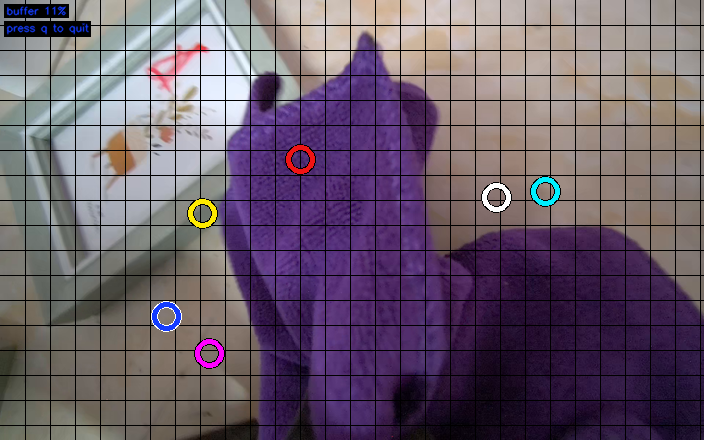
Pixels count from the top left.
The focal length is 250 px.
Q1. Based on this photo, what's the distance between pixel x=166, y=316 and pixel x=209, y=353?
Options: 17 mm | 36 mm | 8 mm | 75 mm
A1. 36 mm

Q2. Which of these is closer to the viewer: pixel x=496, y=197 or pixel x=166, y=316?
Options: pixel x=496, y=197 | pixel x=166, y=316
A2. pixel x=496, y=197

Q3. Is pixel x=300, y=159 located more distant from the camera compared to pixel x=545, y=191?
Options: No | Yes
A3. No

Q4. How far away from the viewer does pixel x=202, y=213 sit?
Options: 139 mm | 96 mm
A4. 139 mm

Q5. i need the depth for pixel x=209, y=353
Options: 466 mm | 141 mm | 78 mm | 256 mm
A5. 141 mm

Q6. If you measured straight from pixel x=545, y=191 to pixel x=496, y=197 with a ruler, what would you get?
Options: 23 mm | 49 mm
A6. 23 mm

